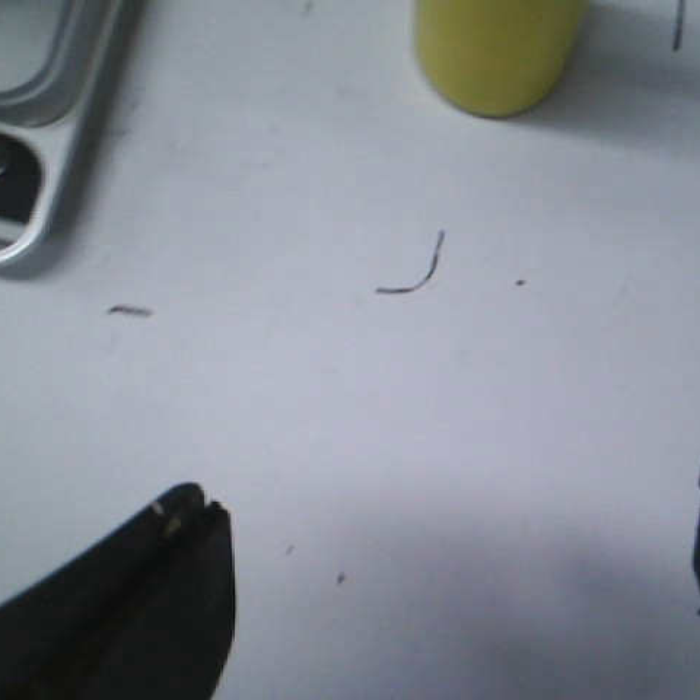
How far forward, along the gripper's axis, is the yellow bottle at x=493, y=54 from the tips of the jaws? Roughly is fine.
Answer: about 7 inches
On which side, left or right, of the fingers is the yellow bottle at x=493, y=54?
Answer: right
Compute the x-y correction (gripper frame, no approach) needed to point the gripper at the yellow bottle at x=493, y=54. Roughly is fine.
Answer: right: 1 inch / up: 3 inches
